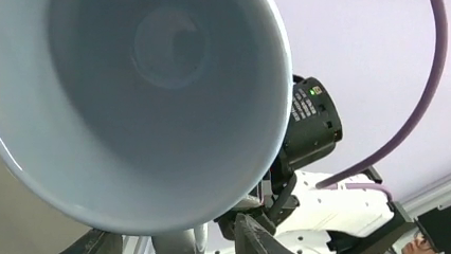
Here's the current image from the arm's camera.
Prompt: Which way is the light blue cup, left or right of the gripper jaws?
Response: left

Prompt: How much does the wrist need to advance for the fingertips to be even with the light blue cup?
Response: 4.0 cm

